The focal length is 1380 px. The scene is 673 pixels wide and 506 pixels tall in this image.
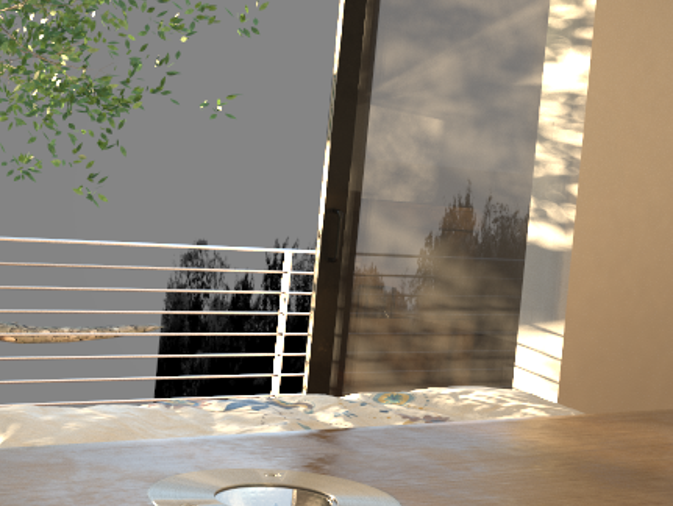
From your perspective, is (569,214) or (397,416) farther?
(569,214)

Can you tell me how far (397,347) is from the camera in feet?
15.2

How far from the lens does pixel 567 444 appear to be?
1.00 meters

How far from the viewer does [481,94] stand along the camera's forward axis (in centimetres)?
470

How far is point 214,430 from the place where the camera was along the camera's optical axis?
9.51 ft

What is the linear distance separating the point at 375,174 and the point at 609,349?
129 cm

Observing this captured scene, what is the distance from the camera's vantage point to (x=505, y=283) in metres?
4.86

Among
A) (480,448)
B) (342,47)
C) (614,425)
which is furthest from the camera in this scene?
(342,47)

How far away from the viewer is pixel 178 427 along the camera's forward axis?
2.92 metres

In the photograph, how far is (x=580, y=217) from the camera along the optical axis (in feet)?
16.4

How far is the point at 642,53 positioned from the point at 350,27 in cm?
133

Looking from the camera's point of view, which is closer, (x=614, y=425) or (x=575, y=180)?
(x=614, y=425)

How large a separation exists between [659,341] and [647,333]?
0.28 feet

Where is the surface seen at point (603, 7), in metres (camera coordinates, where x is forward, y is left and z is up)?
(4.95, -0.98, 0.90)

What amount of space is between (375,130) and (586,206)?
99cm

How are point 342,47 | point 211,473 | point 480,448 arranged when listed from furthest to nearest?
point 342,47
point 480,448
point 211,473

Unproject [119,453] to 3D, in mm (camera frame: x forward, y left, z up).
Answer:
(863, 131, -121)

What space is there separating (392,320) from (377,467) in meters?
3.72

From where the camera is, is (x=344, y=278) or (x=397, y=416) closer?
(x=397, y=416)

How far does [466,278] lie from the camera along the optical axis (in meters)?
4.76

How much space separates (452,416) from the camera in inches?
130

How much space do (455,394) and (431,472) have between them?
2562 mm

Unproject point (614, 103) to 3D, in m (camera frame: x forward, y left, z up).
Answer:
(5.04, -1.03, 0.55)
